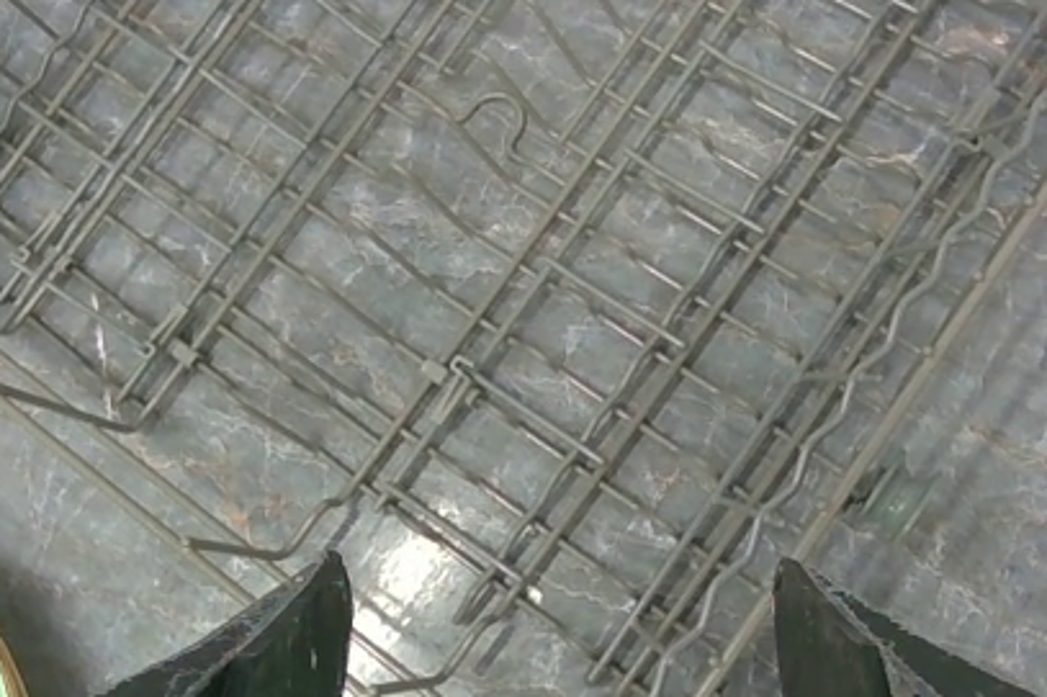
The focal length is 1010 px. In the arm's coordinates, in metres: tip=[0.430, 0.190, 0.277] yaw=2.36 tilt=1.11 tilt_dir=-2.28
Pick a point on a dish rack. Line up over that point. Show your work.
Dish rack: pixel (502, 217)
Where the gripper would land: (657, 654)
Offset right in the image ≈ -0.064 m
Offset up in the image ≈ 0.190 m
Image right, in the arm's axes = (cos(yaw), sin(yaw)) = (cos(2.36), sin(2.36)) = (-0.710, 0.704)
Image up, in the arm's axes = (-sin(yaw), cos(yaw)) = (-0.704, -0.710)
Move = offset right × image right + offset up × image up = -0.064 × (-0.710, 0.704) + 0.190 × (-0.704, -0.710) = (-0.088, -0.180) m
New position = tip + move = (0.430, 0.190) + (-0.088, -0.180) = (0.342, 0.010) m
Distance to move = √((-0.088)² + (-0.180)²) = 0.200 m
Lined up to begin with (within 0.02 m)? 0.200 ≥ 0.02, so no
